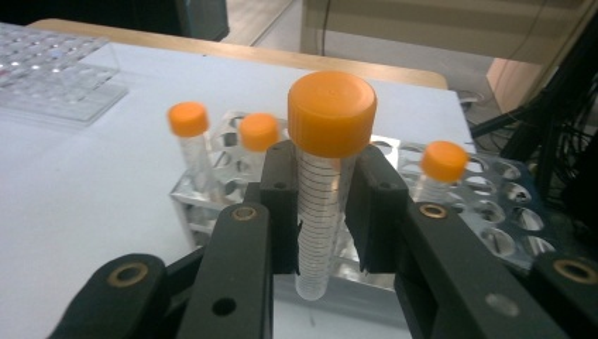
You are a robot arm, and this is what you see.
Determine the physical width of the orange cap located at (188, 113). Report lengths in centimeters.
Maybe 1.9 cm.
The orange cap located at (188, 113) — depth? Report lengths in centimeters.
Approximately 16.7 cm.
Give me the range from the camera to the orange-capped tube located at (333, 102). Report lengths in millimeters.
62 mm from the camera.
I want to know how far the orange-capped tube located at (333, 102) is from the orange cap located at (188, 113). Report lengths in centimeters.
That's roughly 12.5 cm.
